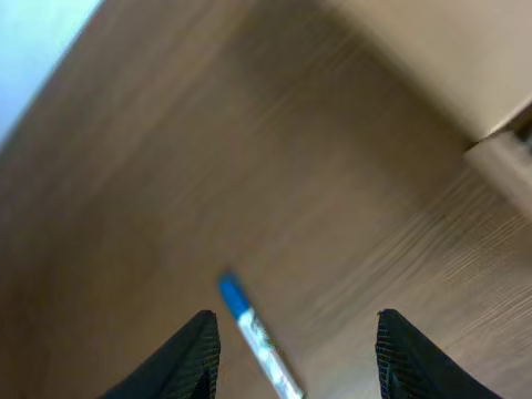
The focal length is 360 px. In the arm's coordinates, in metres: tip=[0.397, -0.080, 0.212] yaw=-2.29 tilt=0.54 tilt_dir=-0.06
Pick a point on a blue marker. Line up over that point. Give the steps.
Blue marker: pixel (255, 336)
Going straight down, the gripper lands at: (392, 232)
Error right in the image ≈ -0.124 m
Error up in the image ≈ -0.103 m
Image right, in the arm's axes = (cos(yaw), sin(yaw)) = (cos(-2.29), sin(-2.29)) = (-0.659, -0.752)
Image up, in the arm's axes = (-sin(yaw), cos(yaw)) = (0.752, -0.659)
Move = error right × image right + error up × image up = -0.124 × (-0.659, -0.752) + (-0.103) × (0.752, -0.659) = (0.004, 0.161) m
New position = tip + move = (0.397, -0.080) + (0.004, 0.161) = (0.401, 0.081) m
Length of the move = √(0.004² + 0.161²) = 0.161 m
Lined up to begin with (within 0.02 m)? 0.161 ≥ 0.02, so no
